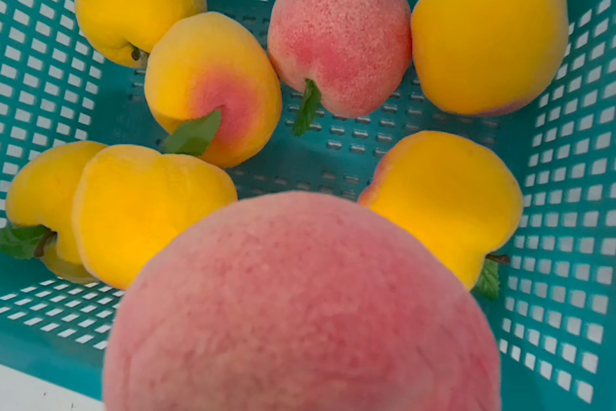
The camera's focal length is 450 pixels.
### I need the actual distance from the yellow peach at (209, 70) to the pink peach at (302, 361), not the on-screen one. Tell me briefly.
Roughly 19.3 cm in a straight line.

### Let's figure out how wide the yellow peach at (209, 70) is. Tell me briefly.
Somewhere near 7.5 cm.

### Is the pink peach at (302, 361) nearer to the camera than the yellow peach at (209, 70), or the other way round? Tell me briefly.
The pink peach, it seems.

